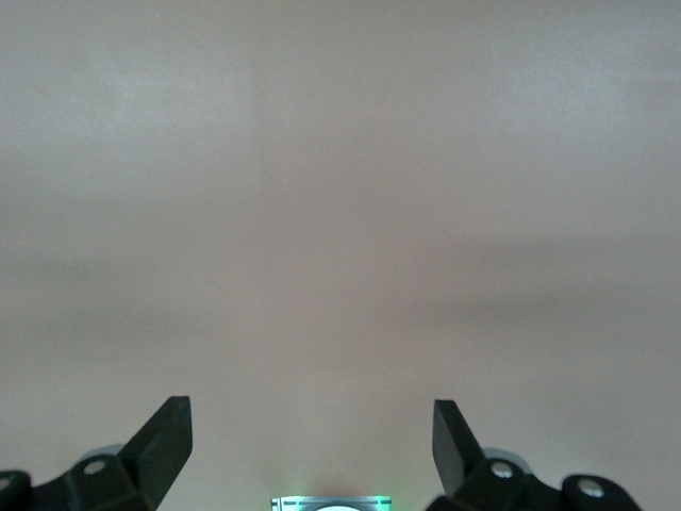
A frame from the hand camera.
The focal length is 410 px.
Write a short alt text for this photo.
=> A robot's dark gripper fingers reach into view in front of a plain, pale grey surface.
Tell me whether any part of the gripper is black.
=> Yes, it is.
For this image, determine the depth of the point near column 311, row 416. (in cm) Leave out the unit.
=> 62.6
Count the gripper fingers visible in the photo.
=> Two
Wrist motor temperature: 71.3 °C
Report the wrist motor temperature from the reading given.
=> The wrist motor temperature is 71.3 °C.
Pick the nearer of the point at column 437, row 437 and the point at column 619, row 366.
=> point at column 437, row 437
